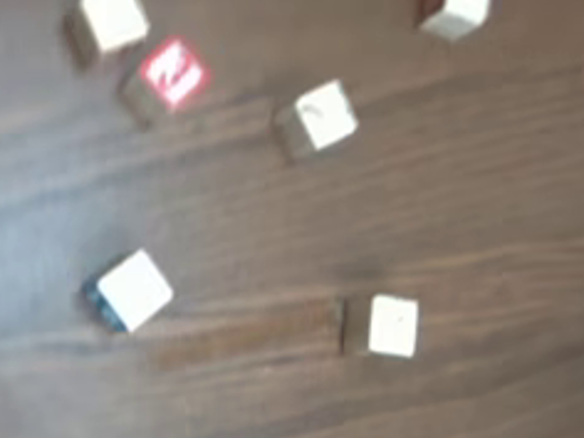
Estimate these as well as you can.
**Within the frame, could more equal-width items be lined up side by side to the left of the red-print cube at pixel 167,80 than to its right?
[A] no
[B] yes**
[A]

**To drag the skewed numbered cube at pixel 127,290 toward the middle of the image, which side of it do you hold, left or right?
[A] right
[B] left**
[A]

